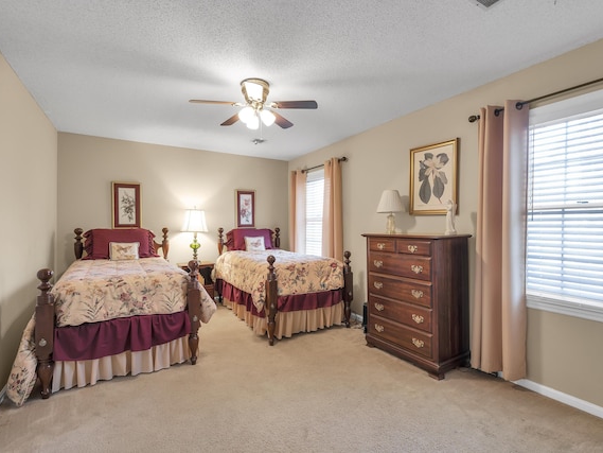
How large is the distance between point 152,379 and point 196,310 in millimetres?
636

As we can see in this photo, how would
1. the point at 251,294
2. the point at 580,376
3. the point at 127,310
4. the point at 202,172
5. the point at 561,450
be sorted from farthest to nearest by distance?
the point at 202,172 → the point at 251,294 → the point at 127,310 → the point at 580,376 → the point at 561,450

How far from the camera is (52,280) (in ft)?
13.9

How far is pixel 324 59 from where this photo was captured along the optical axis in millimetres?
2426

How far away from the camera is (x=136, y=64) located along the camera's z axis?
2537mm

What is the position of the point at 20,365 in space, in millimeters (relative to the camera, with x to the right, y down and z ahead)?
(-1962, 973, 2323)

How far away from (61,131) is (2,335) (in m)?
3.06

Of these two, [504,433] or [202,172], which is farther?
[202,172]

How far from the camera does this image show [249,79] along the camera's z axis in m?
2.73

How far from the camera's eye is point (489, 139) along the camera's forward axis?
2.57m

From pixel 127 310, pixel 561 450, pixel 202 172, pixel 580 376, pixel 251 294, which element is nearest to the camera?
pixel 561 450

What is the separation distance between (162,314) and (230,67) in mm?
2171

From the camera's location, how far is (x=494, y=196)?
2580mm

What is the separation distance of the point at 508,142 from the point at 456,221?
865 millimetres

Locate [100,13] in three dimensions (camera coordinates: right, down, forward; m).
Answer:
(-1.19, -1.26, 1.94)

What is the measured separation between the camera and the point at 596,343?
2089 millimetres

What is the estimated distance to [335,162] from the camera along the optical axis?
460cm

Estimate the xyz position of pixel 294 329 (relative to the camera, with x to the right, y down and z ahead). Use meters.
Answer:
(-0.08, 1.19, 3.68)

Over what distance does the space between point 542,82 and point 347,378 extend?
282cm

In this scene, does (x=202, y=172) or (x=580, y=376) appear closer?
(x=580, y=376)

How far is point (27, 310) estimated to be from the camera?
3.01m

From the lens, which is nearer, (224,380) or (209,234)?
(224,380)

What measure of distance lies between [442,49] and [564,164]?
4.08 feet
